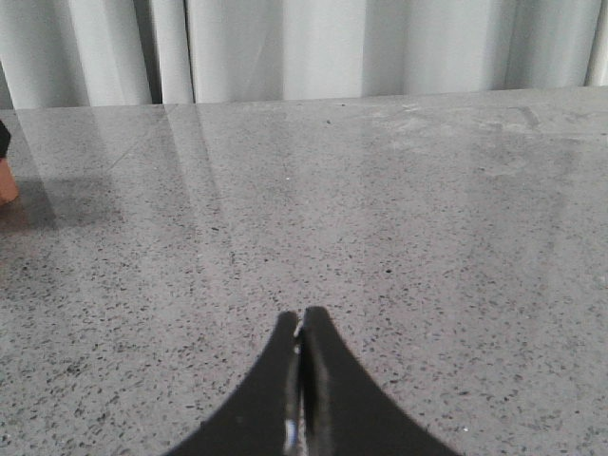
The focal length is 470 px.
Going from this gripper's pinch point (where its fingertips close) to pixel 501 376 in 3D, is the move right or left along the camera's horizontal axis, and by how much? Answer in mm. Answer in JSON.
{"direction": "right", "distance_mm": 82}

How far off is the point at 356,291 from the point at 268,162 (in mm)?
211

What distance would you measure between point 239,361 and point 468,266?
0.471 ft

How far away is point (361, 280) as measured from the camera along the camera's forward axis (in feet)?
0.874

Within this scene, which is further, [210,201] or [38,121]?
[38,121]

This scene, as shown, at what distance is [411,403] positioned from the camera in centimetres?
19.1

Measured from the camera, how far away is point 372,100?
2.048 feet

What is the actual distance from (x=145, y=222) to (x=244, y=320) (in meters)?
0.141

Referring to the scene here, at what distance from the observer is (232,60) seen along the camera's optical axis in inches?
24.93

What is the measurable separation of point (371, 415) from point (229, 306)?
18.9cm

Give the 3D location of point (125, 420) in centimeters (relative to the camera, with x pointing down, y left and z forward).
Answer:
(8.2, 7.1, 19.0)

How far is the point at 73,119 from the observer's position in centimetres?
60.1

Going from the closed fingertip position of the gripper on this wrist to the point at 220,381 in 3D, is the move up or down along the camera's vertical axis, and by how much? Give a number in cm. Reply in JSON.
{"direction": "down", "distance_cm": 4.0}

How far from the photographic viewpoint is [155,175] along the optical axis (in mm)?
424

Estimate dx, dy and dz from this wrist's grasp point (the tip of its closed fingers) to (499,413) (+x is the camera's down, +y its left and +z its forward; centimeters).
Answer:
(4.5, -7.5, 6.8)

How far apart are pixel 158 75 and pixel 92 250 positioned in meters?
0.407

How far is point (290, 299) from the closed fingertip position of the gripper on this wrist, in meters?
0.138

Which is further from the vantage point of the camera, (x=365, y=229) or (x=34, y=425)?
(x=365, y=229)

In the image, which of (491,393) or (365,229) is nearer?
(491,393)

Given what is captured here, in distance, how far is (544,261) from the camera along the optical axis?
0.901ft

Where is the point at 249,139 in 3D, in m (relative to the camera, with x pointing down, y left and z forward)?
(-0.084, 0.055, 0.503)

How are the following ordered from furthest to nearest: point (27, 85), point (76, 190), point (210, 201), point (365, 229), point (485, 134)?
point (27, 85) → point (485, 134) → point (76, 190) → point (210, 201) → point (365, 229)

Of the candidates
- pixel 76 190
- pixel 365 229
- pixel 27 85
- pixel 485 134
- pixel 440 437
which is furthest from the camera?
pixel 27 85

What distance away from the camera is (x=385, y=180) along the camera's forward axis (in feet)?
1.285

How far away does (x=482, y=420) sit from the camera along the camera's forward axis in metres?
0.182

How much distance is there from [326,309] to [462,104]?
0.426m

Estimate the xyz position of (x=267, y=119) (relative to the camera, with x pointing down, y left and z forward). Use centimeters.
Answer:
(-11.9, 4.1, 56.9)
